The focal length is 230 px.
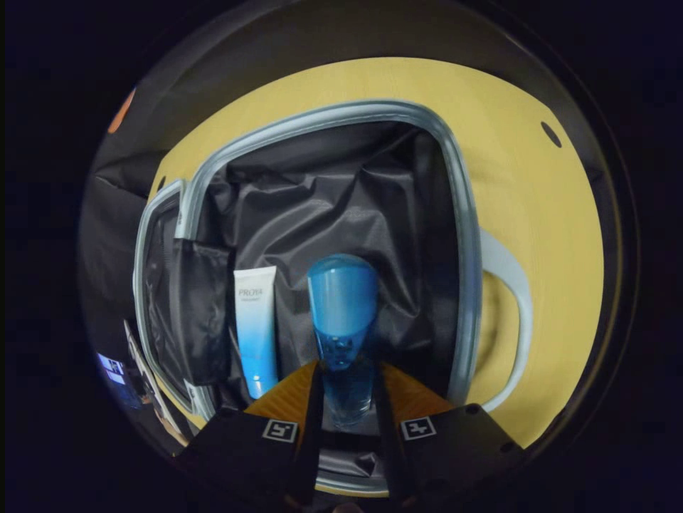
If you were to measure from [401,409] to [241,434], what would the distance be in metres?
0.07

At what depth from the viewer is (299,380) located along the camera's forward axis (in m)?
0.11

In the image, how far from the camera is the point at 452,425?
0.06 metres

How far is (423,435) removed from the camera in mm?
53

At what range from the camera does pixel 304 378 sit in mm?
111

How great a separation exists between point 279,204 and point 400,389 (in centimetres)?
20.0

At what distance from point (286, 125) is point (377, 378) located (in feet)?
0.72

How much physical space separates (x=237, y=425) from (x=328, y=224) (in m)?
0.18

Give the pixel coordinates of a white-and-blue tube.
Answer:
(256, 328)

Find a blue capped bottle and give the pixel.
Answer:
(342, 310)

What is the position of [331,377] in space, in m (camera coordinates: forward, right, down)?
(0.123, -0.006, 0.081)

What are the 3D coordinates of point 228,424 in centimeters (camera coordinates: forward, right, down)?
(5.7, -4.3, 7.0)

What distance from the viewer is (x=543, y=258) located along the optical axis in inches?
6.81

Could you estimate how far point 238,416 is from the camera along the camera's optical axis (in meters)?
0.06

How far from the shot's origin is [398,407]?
0.08 m

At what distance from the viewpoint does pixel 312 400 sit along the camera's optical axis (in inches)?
3.40
